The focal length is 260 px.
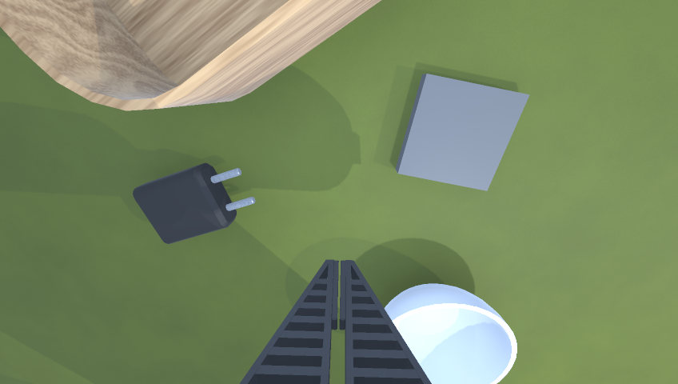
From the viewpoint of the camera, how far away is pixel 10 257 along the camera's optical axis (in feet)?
0.64

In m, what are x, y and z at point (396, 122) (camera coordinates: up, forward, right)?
(0.039, 0.143, 0.032)

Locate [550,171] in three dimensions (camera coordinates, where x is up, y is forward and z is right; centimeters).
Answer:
(1.2, 14.9, 12.4)

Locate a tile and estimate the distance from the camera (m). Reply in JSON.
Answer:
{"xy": [459, 131], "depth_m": 0.135}

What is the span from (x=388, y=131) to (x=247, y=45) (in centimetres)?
8.7

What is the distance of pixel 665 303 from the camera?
180 millimetres

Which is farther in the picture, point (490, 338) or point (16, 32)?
point (490, 338)

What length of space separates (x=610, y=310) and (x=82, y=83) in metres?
0.33

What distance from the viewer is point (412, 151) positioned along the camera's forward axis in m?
0.14

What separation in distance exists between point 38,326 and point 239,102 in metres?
0.28

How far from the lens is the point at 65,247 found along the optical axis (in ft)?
0.62

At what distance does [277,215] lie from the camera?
16.9 cm

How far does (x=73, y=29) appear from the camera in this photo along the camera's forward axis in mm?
102

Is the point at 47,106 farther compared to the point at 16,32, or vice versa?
the point at 47,106

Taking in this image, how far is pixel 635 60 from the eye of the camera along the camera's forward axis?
0.13m

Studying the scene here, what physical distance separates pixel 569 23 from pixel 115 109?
9.61 inches

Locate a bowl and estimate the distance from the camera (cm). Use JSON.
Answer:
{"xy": [453, 334], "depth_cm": 19.1}

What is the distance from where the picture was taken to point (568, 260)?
17.1cm

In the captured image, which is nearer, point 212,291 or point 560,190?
point 560,190

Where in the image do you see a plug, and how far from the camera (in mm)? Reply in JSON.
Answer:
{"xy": [189, 202], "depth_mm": 147}
